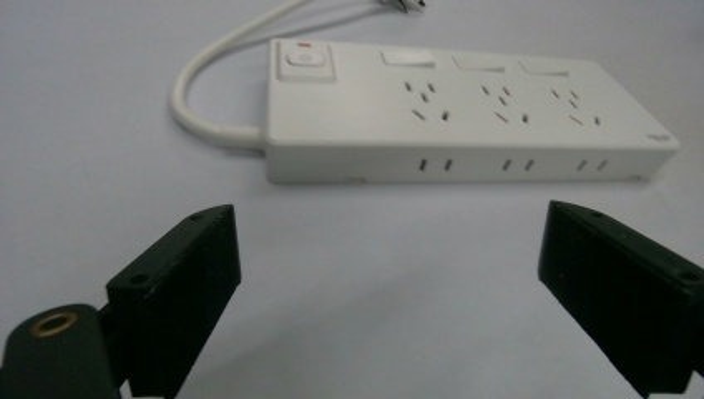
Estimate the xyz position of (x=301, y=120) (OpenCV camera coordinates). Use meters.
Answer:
(-0.022, -0.035, 0.157)

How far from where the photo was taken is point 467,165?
0.17 meters

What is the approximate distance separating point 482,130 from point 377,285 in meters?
0.09

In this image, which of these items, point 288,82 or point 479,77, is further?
point 479,77

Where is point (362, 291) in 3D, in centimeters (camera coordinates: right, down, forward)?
(0.4, 3.5, 13.7)

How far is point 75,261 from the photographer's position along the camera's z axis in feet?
0.42

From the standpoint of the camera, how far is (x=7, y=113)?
17.1 centimetres

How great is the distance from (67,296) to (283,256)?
0.07 metres

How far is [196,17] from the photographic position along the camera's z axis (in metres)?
0.25

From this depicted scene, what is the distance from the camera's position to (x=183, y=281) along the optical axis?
71mm

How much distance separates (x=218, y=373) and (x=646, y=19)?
504 mm

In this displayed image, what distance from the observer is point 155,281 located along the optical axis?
6.3 cm

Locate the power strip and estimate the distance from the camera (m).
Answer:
[464,117], 0.175 m

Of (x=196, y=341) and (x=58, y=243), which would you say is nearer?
(x=196, y=341)

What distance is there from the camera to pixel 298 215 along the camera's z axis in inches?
6.13

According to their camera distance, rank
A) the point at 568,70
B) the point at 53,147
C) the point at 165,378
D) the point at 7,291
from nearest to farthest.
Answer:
the point at 165,378, the point at 7,291, the point at 53,147, the point at 568,70

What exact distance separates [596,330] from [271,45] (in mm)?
185

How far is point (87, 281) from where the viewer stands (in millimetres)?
126
